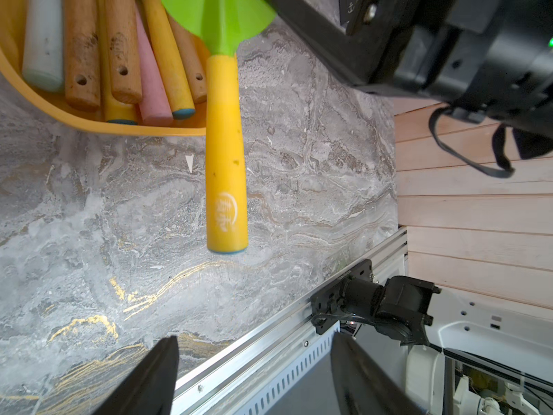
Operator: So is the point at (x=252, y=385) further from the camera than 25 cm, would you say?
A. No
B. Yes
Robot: B.
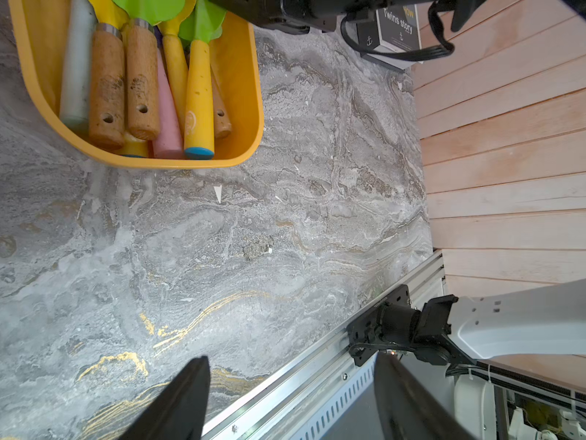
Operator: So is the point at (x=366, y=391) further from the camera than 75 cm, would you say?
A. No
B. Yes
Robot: A.
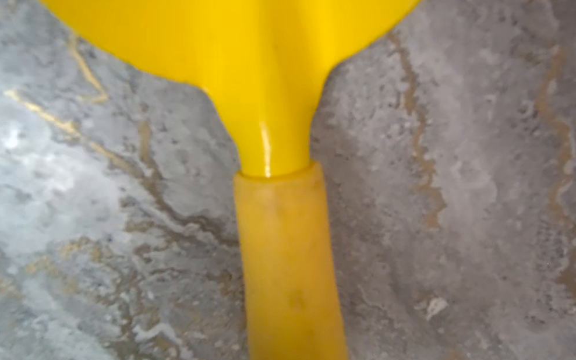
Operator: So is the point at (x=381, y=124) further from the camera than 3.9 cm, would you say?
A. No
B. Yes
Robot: B.
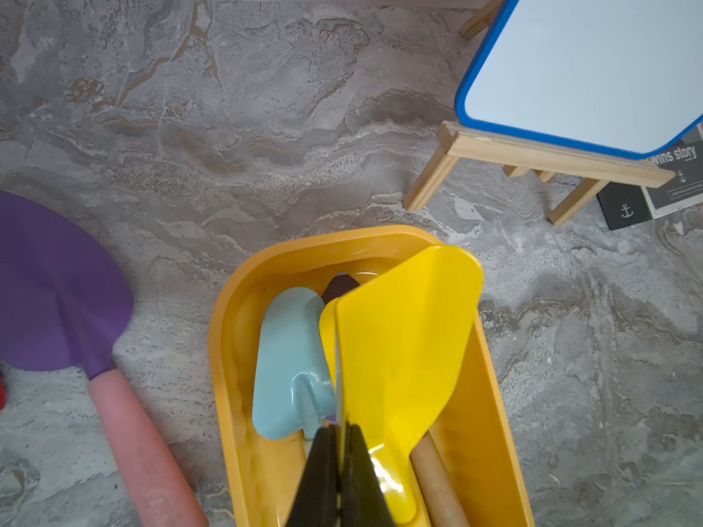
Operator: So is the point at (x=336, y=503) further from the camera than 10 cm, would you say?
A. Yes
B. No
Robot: B.
